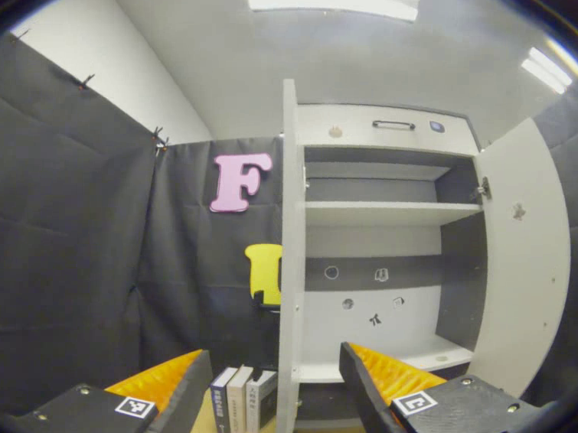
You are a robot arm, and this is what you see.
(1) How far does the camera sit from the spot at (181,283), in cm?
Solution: Its depth is about 22.3 centimeters.
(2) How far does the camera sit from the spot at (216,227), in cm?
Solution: Its depth is about 23.6 centimeters.
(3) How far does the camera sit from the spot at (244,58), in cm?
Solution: Its depth is about 40.2 centimeters.
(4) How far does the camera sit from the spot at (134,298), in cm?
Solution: Its depth is about 21.6 centimeters.
